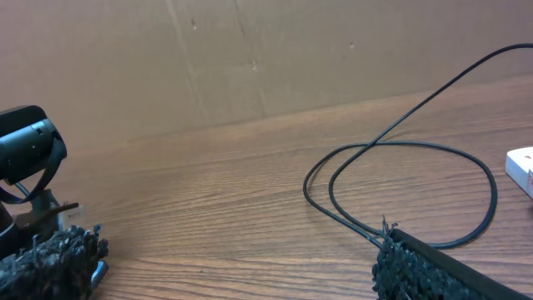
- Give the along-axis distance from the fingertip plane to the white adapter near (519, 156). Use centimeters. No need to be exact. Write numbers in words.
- nineteen centimetres
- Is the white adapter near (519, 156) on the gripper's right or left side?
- right
